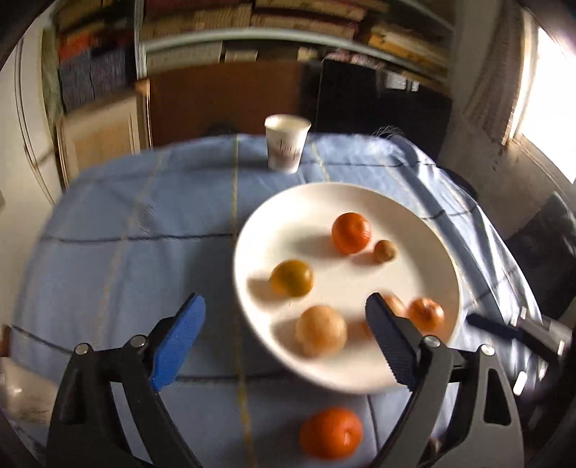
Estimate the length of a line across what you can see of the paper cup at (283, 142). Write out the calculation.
Actual size ≈ 6.1 cm
Opposite edges: (266, 138), (303, 147)
Apparent size = √((303 − 266)² + (147 − 138)²) = 38 px
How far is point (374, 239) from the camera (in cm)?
27.5
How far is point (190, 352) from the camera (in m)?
0.169
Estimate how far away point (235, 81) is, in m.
0.881
